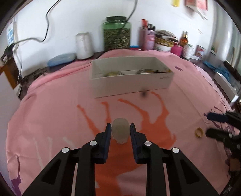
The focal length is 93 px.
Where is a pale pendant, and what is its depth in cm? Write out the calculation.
Position in the image: (120, 129)
Edge pixels: (120, 117), (120, 144)
Size in the image = 144 - 117 = 27 px
True size ≈ 3.9 cm
Depth = focal length · true size / size in the image = 93 · 3.9 / 27 = 13.4 cm
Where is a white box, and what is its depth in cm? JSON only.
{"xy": [131, 84], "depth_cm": 18.0}
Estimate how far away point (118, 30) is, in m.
0.272
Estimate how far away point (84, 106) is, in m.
0.170
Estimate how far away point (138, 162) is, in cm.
6.6
